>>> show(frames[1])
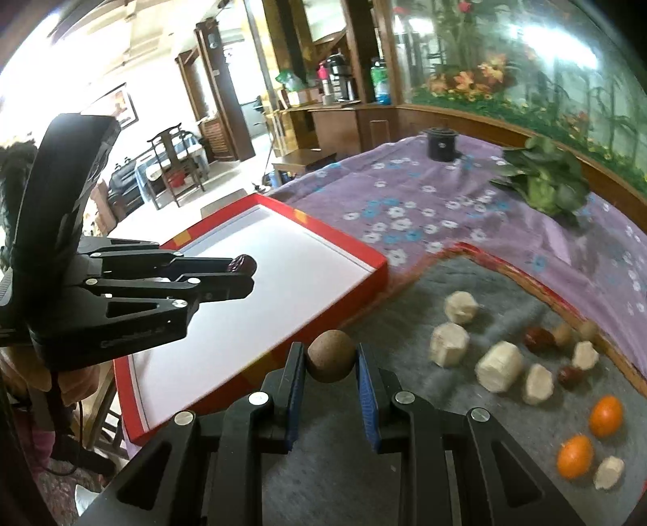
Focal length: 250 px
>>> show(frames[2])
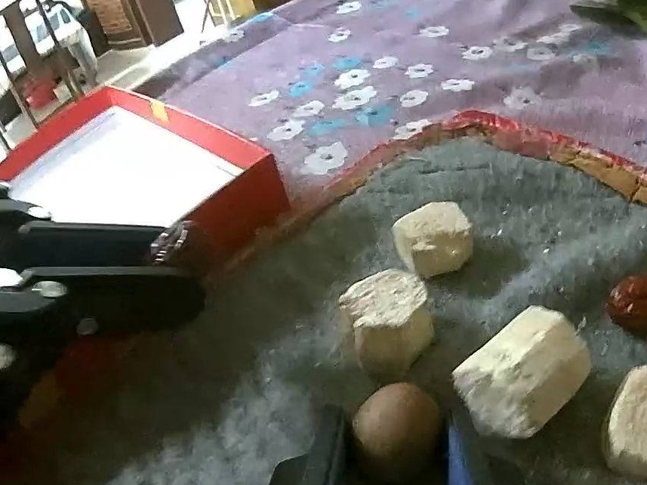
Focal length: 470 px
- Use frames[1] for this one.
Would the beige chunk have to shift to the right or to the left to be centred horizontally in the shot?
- Left.
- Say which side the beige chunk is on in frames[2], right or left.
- Right.
